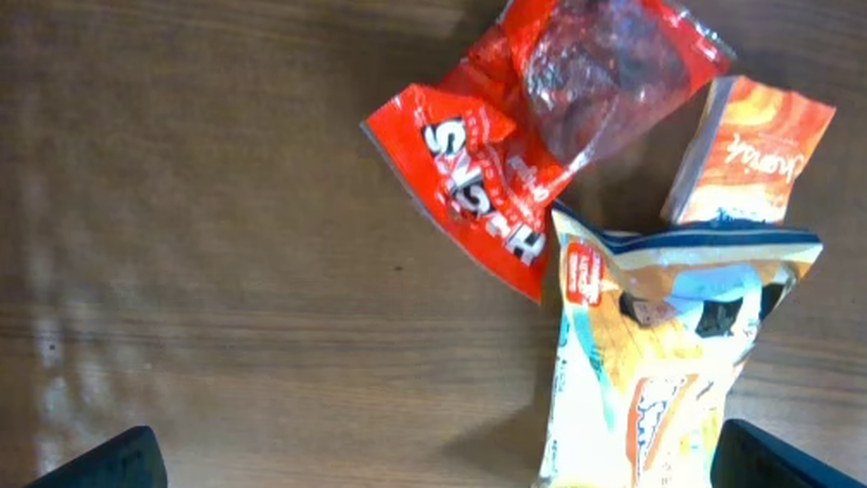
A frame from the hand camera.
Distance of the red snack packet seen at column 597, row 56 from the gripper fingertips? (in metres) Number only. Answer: 0.202
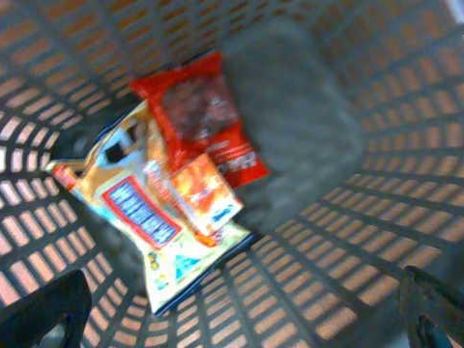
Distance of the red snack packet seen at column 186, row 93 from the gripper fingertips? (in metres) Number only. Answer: 0.289
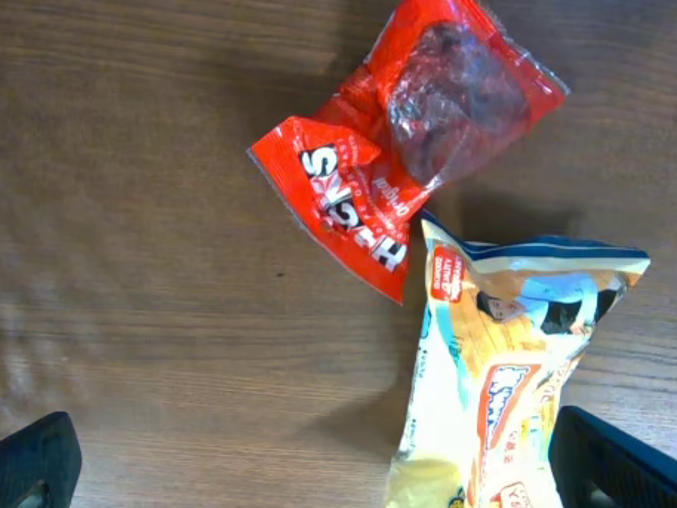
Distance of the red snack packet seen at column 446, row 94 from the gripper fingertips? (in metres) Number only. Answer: 0.201
